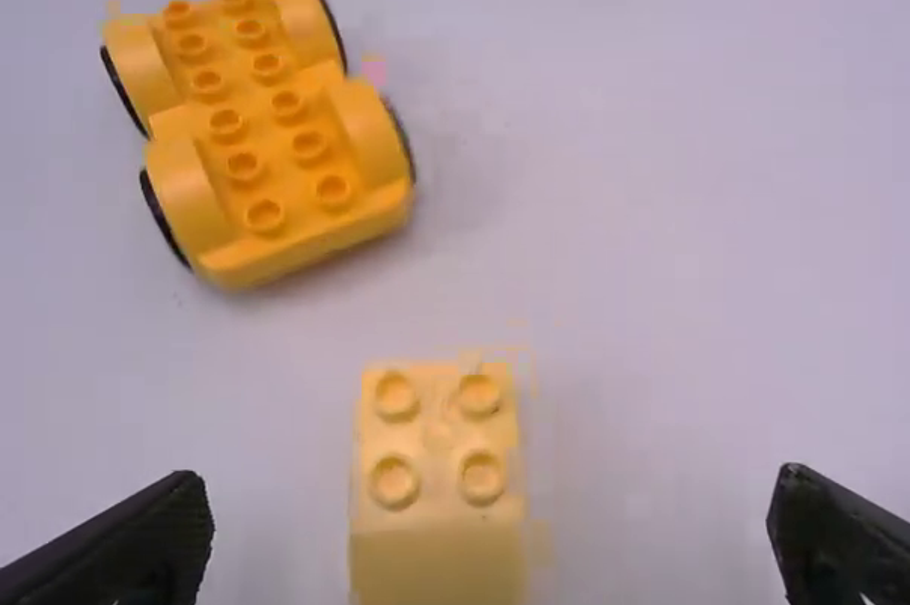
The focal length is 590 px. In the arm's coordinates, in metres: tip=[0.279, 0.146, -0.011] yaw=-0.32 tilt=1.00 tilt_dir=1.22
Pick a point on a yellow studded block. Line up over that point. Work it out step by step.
Yellow studded block: at (437, 545)
Where the gripper would land: (486, 511)
Gap right in the picture ≈ -0.009 m
Gap up in the picture ≈ -0.005 m
Picture right, in the arm's axes = (cos(yaw), sin(yaw)) = (cos(-0.32), sin(-0.32)) = (0.949, -0.315)
Picture up, in the arm's axes = (-sin(yaw), cos(yaw)) = (0.315, 0.949)
Move = gap right * picture right + gap up * picture up = -0.009 * (0.949, -0.315) + (-0.005) * (0.315, 0.949) = (-0.010, -0.002) m
Target = tip + move = (0.279, 0.146) + (-0.010, -0.002) = (0.269, 0.144) m
Distance to move = sqrt((-0.010)^2 + (-0.002)^2) = 0.010 m
Lined up already (within 0.02 m)? 0.010 < 0.02, so yes
